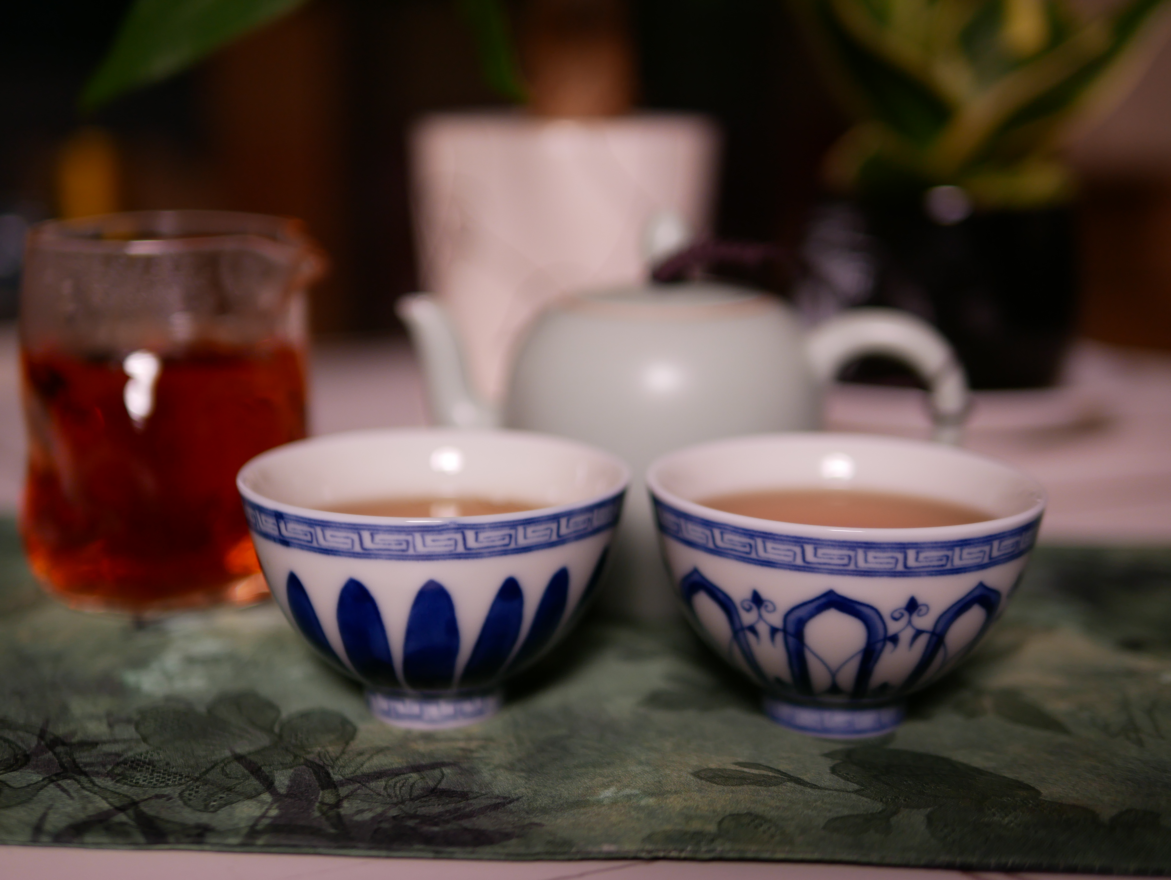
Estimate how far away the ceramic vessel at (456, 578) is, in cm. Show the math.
Edges: (237, 479), (629, 479)
Real size ≈ 7.9 cm
Size in pixels = 629 - 237 = 392 px
Focal length ≈ 1690 px
Distance from the camera = focal length × real size / size in pixels = 1690 × 7.9 / 392 = 34.1 cm
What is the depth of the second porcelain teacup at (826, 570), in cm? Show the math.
Edges: (653, 513), (1043, 513)
Real size ≈ 7.8 cm
Size in pixels = 1043 - 653 = 390 px
Distance from the camera = focal length × real size / size in pixels = 1690 × 7.8 / 390 = 33.8 cm
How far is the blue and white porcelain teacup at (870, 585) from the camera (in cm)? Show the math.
Edges: (653, 512), (1043, 512)
Real size ≈ 7.8 cm
Size in pixels = 1043 - 653 = 390 px
Distance from the camera = focal length × real size / size in pixels = 1690 × 7.8 / 390 = 33.8 cm
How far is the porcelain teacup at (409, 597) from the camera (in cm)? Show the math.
Edges: (237, 487), (627, 487)
Real size ≈ 7.9 cm
Size in pixels = 627 - 237 = 390 px
Distance from the camera = focal length × real size / size in pixels = 1690 × 7.9 / 390 = 34.2 cm
